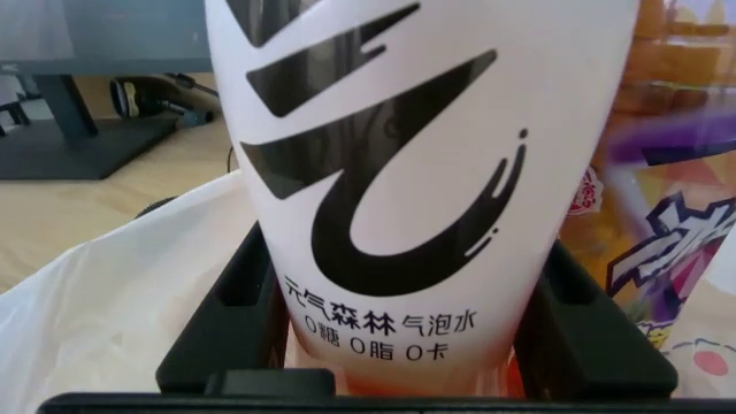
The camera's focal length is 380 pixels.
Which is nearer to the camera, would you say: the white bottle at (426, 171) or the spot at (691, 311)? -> white bottle at (426, 171)
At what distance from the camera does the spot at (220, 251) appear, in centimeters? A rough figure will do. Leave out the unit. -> 21
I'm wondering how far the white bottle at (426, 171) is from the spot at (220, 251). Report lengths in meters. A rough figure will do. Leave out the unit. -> 0.18
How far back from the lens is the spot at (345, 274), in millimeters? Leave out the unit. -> 64
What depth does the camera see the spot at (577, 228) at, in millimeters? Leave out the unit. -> 114
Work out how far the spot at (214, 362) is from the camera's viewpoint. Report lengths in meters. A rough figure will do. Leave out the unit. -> 0.07
